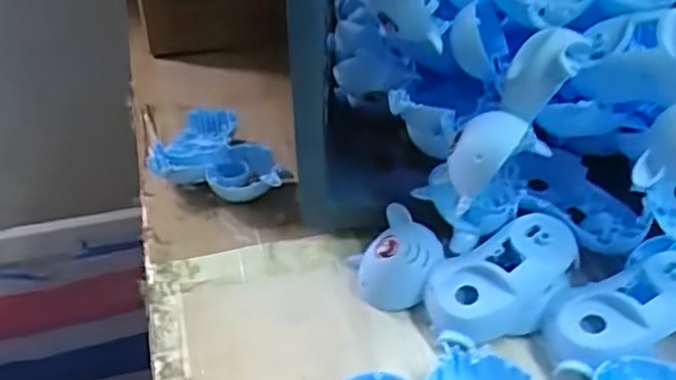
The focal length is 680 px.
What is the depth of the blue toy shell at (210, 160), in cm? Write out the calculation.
Endpoints: (150, 170), (290, 171)
True span ≈ 13.1 cm
Apparent span = √((290 − 150)² + (171 − 170)²) = 140 px
Distance from the camera = focal length × true span / apparent span = 680 × 13.1 / 140 = 63.6 cm
